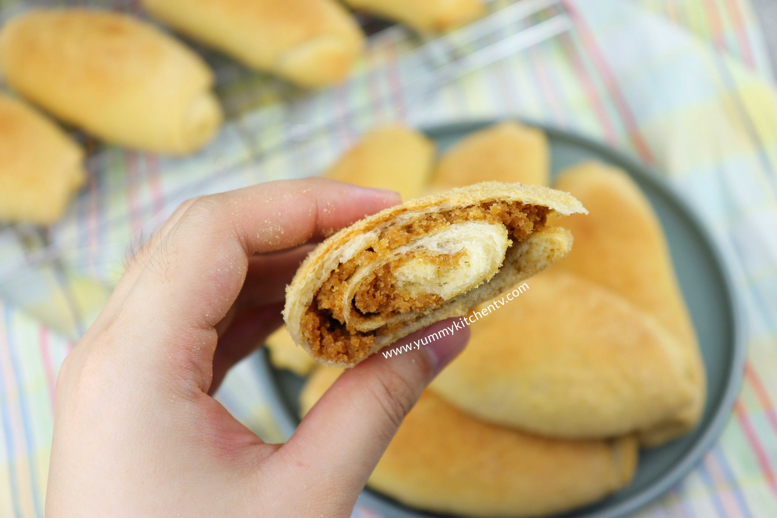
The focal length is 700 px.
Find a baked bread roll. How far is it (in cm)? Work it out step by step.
Pixel: (421, 265)
Edges: (286, 324), (575, 200)
Size in the image = √((575 − 286)² + (324 − 200)²) = 314 px
Physical size ≈ 7.5 cm
Distance from the camera = focal length × physical size ÷ size in the image = 700 × 7.5 ÷ 314 = 16.7 cm
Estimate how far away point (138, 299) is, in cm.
15.1
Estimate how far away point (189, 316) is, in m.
0.151
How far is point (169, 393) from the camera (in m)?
0.147
